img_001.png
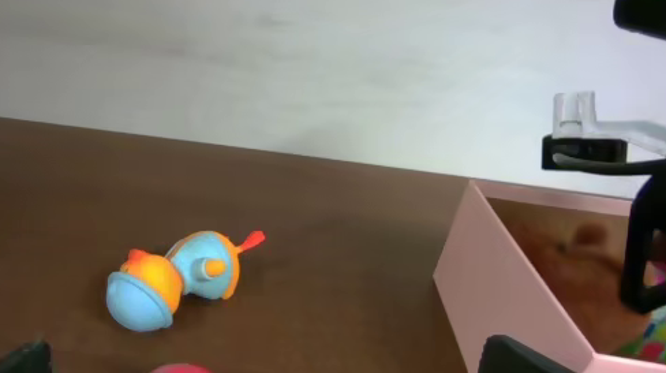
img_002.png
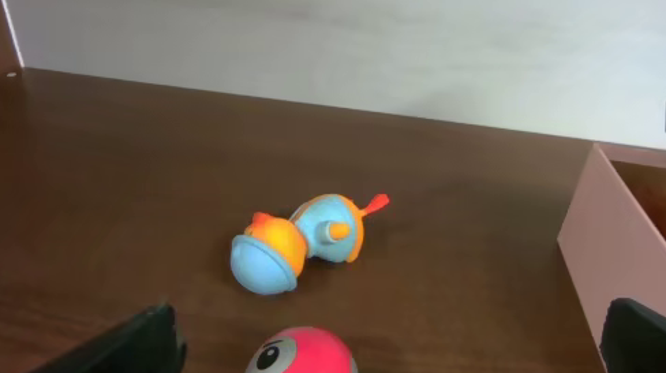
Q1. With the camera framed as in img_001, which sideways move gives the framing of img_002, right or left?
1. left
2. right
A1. 1. left

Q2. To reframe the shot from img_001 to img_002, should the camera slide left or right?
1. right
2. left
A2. 2. left

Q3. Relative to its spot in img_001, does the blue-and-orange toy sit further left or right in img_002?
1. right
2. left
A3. 1. right

